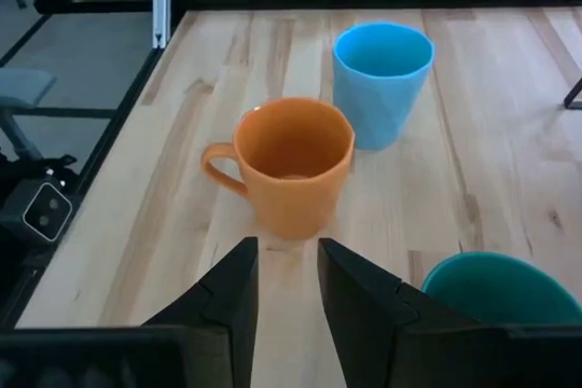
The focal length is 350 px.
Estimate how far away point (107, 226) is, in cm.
33.6
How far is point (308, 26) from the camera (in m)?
0.51
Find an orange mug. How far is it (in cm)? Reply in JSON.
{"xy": [290, 150], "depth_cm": 30.4}
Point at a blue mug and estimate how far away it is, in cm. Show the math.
Pixel: (384, 50)
Edges: (383, 23), (383, 148)
Span in the image = 148 - 23 = 125 px
Physical span: about 11.9 cm
Depth = focal length * physical span / span in the image = 350 * 11.9 / 125 = 33.3 cm
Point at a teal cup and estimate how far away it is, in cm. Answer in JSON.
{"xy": [486, 285], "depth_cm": 19.5}
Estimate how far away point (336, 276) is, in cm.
8.9
